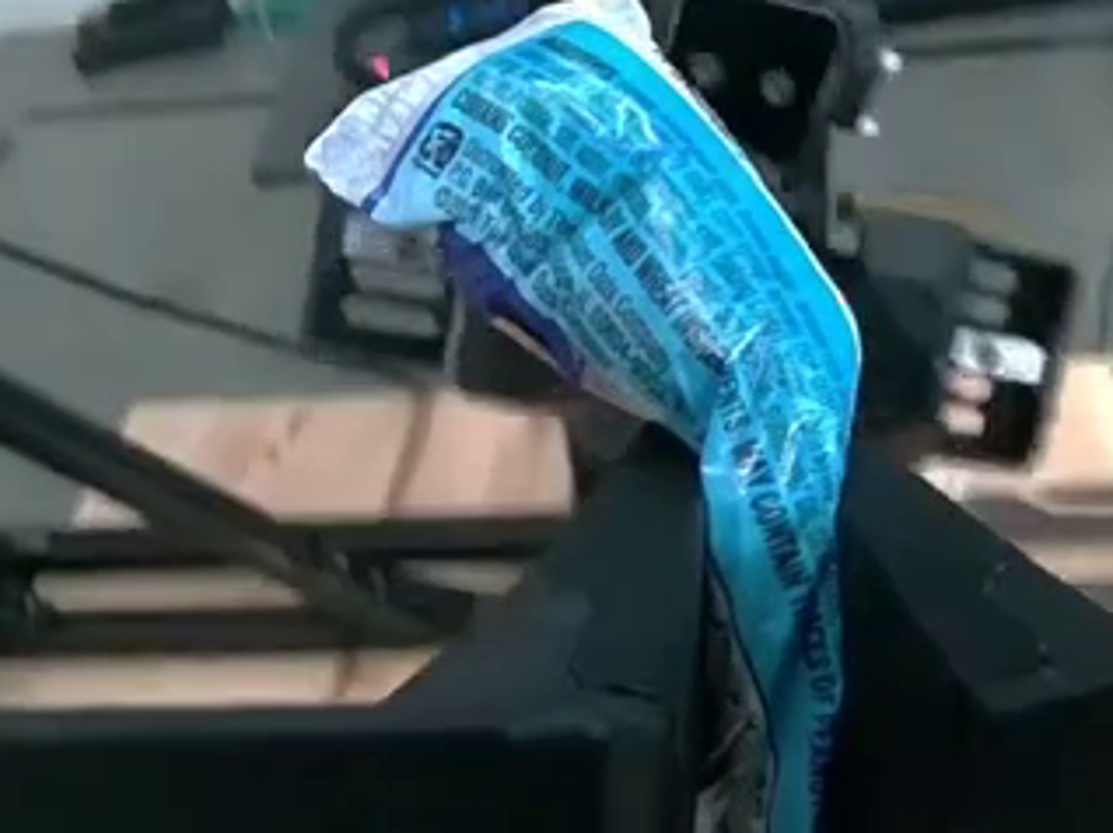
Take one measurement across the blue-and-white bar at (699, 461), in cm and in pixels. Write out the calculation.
Actual span ≈ 6.3 cm
Endpoints: (476, 45), (838, 720)
Apparent span = √((838 - 476)² + (720 - 45)²) = 766 px
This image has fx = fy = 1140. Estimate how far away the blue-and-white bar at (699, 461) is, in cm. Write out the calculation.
Distance = focal length × actual span / apparent span = 1140 × 6.3 / 766 = 9.4 cm
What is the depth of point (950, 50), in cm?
286.3
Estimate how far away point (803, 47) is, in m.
0.28
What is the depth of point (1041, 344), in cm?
28.2
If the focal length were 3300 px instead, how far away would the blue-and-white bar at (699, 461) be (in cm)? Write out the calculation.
Distance = focal length × actual span / apparent span = 3300 × 6.3 / 766 = 27.1 cm
